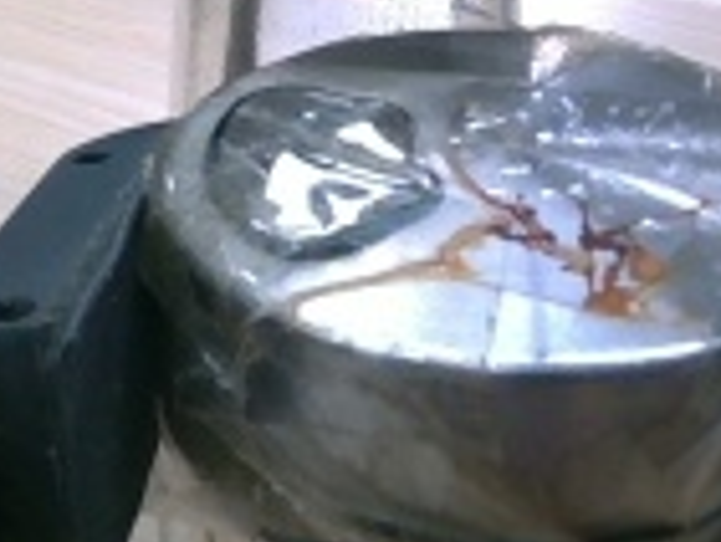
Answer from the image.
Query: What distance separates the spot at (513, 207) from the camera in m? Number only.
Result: 0.077
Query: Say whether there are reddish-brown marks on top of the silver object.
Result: Yes, there are reddish-brown marks on top of it.
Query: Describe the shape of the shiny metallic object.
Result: It is rounded, with a curved side wall and a mostly flat top.
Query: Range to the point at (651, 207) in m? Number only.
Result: 0.077
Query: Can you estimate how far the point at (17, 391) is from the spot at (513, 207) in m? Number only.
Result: 0.034
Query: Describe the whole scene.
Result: A shiny, silver, rounded object fills much of the view, with clear, glossy material and reddish-brown streaks on its top. A dark part with holes in it sits at the left edge. Pale, wood-like surfaces are visible in the background.
